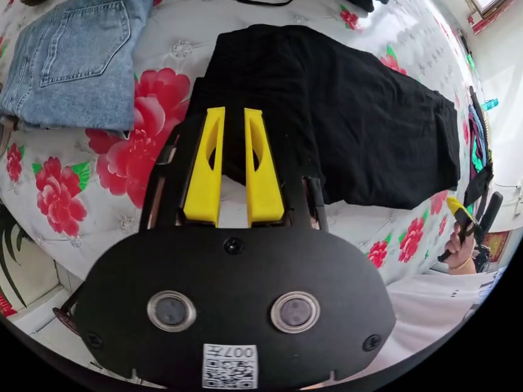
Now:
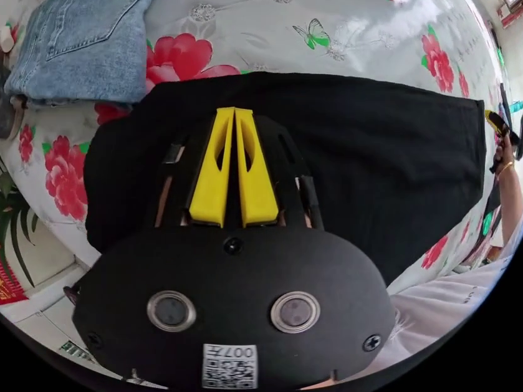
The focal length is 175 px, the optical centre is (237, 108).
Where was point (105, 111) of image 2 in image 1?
[96, 136]
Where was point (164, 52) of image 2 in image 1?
[148, 84]
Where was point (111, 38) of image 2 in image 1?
[105, 74]
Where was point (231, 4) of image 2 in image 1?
[206, 41]
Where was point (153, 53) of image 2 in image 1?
[139, 85]
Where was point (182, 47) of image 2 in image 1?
[165, 80]
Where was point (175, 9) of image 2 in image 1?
[157, 44]
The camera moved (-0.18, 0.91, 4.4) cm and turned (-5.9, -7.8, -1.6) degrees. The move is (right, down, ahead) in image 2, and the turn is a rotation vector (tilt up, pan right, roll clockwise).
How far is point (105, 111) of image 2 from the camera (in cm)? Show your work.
In image 1: (96, 136)
Lens distortion: too large to triangulate
Depth: about 21.0 cm
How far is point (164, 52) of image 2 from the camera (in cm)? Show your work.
In image 1: (148, 84)
Lens distortion: too large to triangulate
Depth: about 22.1 cm
